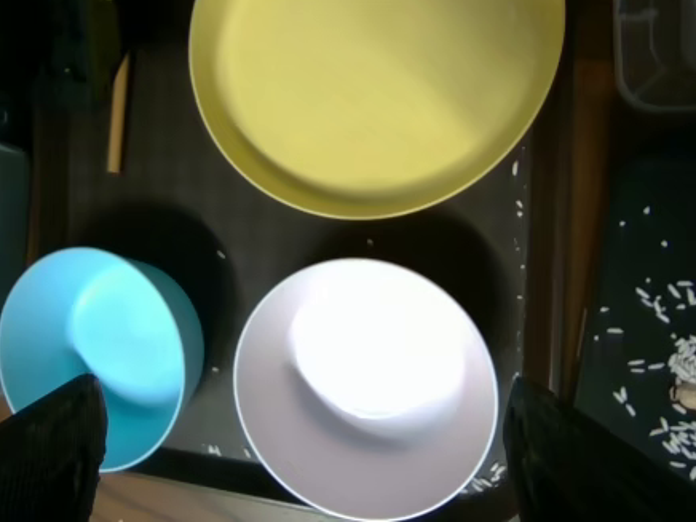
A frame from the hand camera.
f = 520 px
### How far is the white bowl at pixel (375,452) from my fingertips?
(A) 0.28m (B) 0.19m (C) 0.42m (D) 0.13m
B

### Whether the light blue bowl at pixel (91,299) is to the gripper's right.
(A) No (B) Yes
A

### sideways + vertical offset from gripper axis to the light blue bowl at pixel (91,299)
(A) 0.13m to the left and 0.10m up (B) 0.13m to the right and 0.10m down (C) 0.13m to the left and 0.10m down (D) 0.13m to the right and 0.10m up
C

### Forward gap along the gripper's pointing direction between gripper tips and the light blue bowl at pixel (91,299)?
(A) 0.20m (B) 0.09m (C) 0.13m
A

